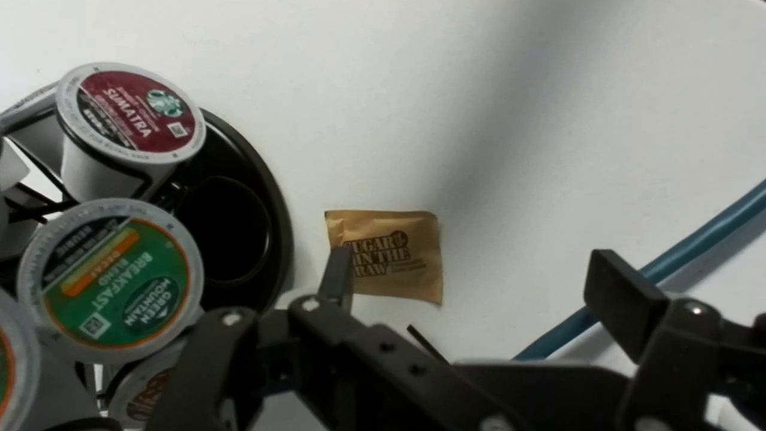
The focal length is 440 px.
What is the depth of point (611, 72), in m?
0.189
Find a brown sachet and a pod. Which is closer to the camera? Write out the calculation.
Brown sachet: at (392, 237), depth ≈ 23.3 cm
Pod: at (110, 279), depth ≈ 13.5 cm
Compare the depths: 13.5 < 23.3
Closer: pod
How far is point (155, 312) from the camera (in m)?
0.142
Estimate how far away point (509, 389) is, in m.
0.087
